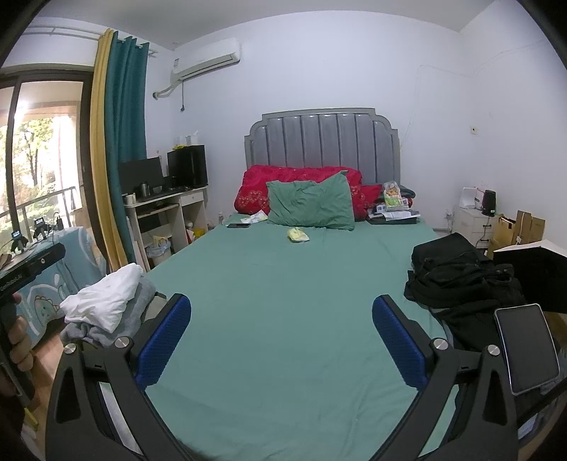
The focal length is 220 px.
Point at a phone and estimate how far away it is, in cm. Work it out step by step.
Location: (235, 225)
Edges: (227, 225), (250, 225)
Span in the image = 250 - 227 = 23 px
Actual span ≈ 16.6 cm
Depth = focal length × actual span / span in the image = 220 × 16.6 / 23 = 158.8 cm
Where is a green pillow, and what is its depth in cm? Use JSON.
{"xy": [308, 204], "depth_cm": 135.0}
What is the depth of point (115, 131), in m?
1.27
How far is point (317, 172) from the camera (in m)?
1.64
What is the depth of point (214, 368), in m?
0.42
